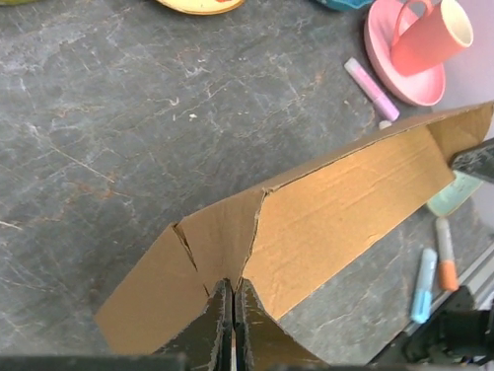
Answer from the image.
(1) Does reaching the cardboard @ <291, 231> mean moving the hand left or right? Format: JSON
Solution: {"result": "right"}
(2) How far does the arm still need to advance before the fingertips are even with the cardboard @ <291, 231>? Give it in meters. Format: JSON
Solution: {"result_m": 0.046}
